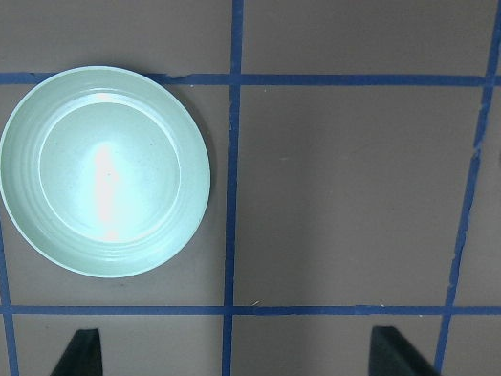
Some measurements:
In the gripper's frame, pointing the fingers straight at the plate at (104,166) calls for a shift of 11.3 cm left and 4.0 cm up.
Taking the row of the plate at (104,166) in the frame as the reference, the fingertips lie below it.
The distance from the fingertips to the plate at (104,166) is 31.0 cm.
